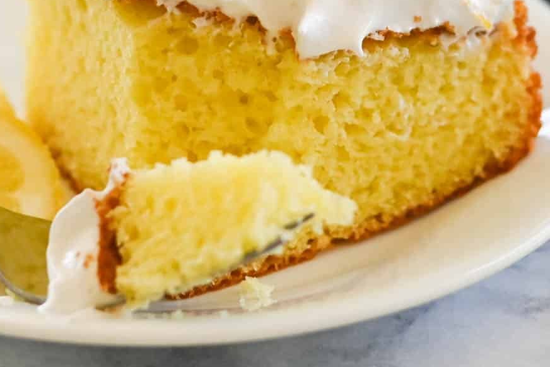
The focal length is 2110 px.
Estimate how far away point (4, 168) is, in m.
0.350
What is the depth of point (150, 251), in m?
0.313
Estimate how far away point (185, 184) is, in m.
0.314
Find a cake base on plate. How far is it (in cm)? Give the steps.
Position in the image: (274, 100)
Endpoints: (29, 64), (533, 137)
Apparent size = sqrt((533 - 29)^2 + (137 - 64)^2) = 509 px
Real size: about 8.3 cm
Distance = focal length * real size / apparent size = 2110 * 8.3 / 509 = 34.4 cm
